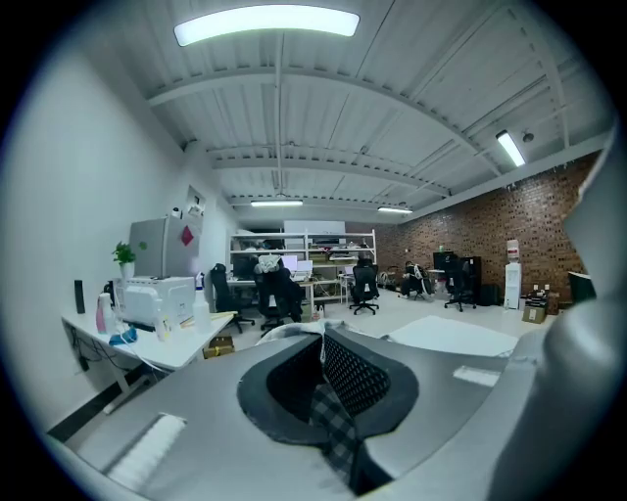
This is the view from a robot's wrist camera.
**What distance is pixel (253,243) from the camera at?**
4.06 m

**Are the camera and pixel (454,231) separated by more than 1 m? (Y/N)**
Y

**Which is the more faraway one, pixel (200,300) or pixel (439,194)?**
pixel (439,194)

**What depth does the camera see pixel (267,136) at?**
1.71 m

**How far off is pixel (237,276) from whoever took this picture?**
3.02 m

